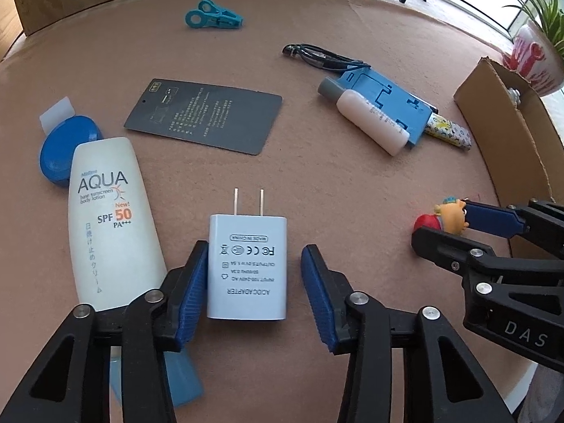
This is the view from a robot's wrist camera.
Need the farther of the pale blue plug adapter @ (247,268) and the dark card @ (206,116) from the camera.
As for the pale blue plug adapter @ (247,268) and the dark card @ (206,116), the farther away is the dark card.

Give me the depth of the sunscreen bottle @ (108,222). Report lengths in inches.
The sunscreen bottle @ (108,222) lies at roughly 3.9 inches from the camera.

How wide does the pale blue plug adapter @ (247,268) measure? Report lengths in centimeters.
The real-world width of the pale blue plug adapter @ (247,268) is close to 3.4 centimeters.

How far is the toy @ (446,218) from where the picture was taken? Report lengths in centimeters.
In this image, the depth of the toy @ (446,218) is roughly 12.7 centimeters.

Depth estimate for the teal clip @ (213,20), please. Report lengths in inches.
Relative to the camera, the teal clip @ (213,20) sits at a depth of 7.7 inches.

